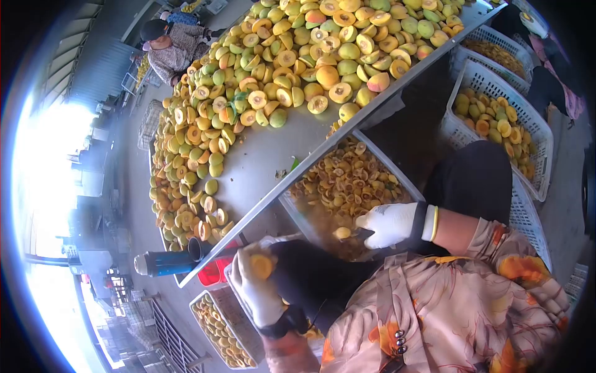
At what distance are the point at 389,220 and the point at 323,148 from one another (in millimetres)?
219

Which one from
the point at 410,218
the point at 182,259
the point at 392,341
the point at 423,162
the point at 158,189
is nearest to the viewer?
the point at 392,341

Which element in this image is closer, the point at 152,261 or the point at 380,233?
the point at 380,233

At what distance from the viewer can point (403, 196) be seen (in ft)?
1.83

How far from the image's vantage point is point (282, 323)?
0.31 meters

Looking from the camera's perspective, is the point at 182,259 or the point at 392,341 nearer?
the point at 392,341

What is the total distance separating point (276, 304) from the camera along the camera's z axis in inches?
12.49

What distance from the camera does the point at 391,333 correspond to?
0.576 feet

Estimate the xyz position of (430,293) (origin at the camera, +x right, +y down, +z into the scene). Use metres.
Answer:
(0.163, 0.133, 0.186)

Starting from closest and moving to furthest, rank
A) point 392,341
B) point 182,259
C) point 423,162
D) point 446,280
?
point 392,341 < point 446,280 < point 182,259 < point 423,162

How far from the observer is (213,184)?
2.103ft

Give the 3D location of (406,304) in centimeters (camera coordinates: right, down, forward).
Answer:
(13.5, 15.1, 20.1)

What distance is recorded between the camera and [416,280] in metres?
0.23

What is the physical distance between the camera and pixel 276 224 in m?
1.00

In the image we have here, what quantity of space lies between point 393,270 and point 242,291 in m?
0.28

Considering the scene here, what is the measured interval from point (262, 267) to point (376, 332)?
0.24 m

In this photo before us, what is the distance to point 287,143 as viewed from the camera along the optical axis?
1.747 ft

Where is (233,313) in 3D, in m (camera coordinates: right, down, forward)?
(-0.409, 0.673, 0.850)

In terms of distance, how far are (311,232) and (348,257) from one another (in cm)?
15.0

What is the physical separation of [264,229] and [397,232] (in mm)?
846

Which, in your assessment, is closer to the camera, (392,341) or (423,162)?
(392,341)

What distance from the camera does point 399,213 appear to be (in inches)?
12.02

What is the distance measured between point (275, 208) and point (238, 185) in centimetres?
41.2
